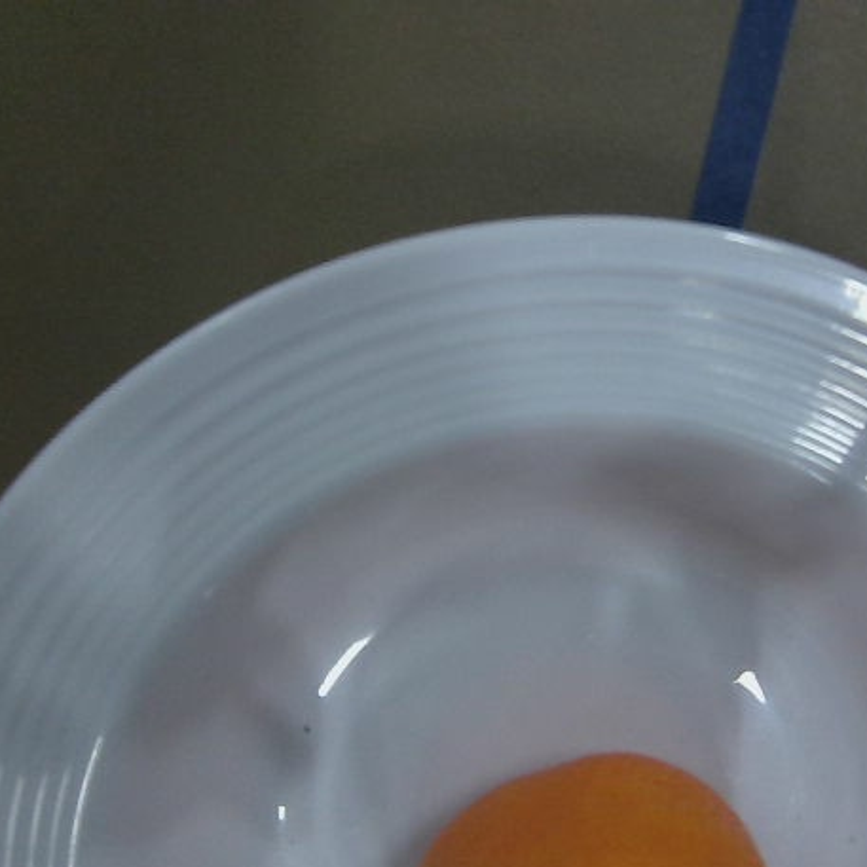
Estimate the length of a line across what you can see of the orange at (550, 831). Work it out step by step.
Real size: about 5.4 cm
Endpoints: (442, 831), (748, 831)
Size in the image = 748 - 442 = 306 px
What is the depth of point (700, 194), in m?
0.159
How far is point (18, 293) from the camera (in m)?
0.152
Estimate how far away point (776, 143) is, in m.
0.159
